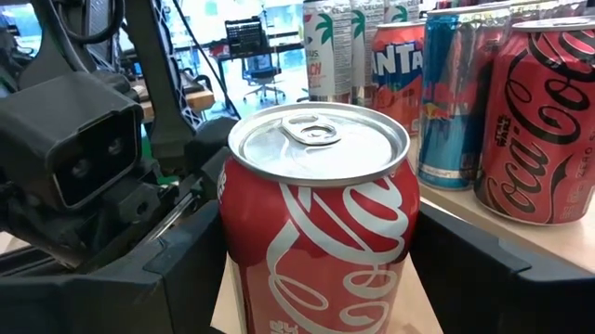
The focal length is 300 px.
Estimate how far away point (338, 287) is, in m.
0.085
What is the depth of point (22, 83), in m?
0.180
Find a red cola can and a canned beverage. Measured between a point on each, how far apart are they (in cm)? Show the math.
Red cola can: at (319, 190), depth ≈ 7.9 cm
Canned beverage: at (535, 180), depth ≈ 18.2 cm
Difference across the image ≈ 14.0 cm
Depth difference = 18.2 − 7.9 = 10.3 cm
Straight-line distance = √(difference across the image² + depth difference²) = √(14.0² + 10.3²) = 17.4 cm
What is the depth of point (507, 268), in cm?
6.1
